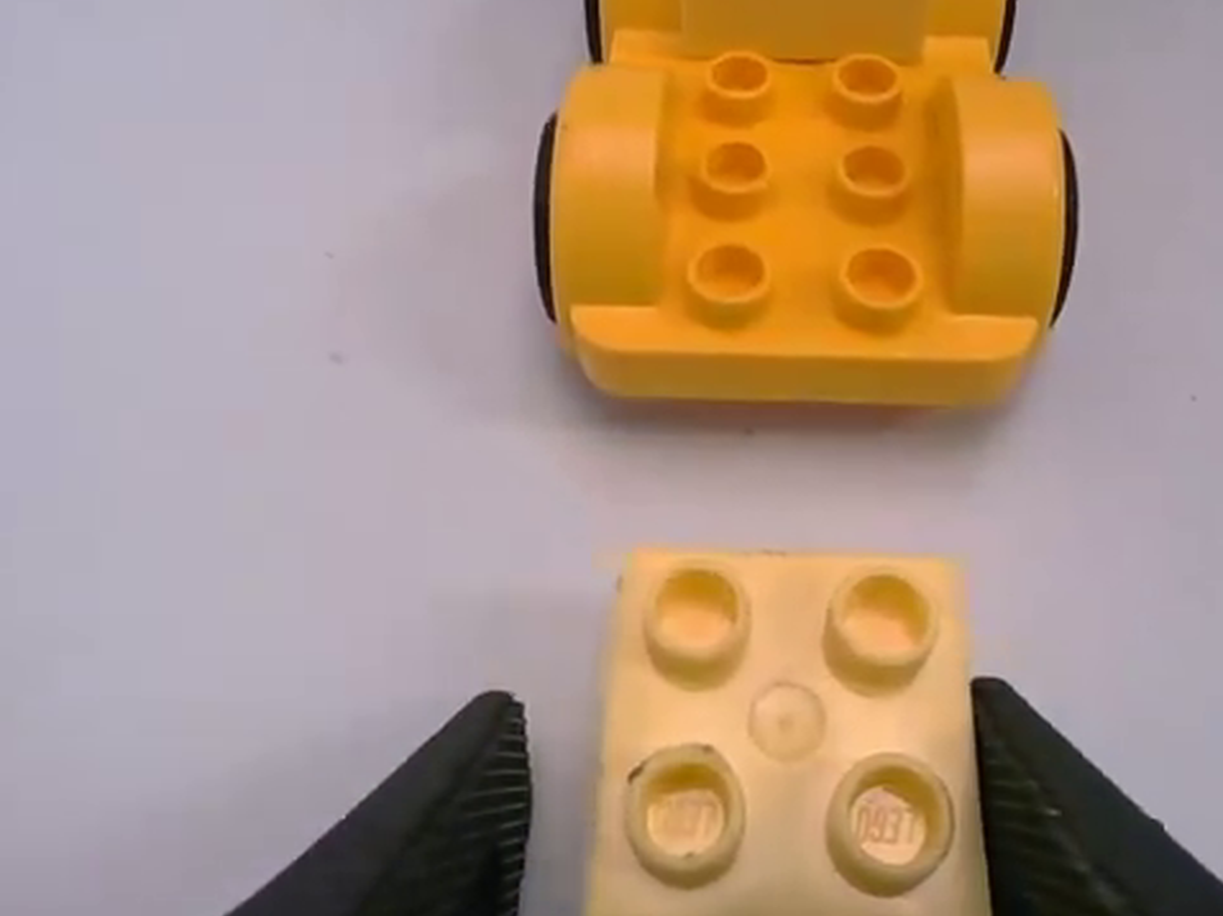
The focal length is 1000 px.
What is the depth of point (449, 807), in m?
0.070
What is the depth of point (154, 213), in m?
0.143
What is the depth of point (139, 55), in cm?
16.3
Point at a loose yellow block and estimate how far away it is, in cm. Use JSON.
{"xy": [784, 894], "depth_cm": 7.7}
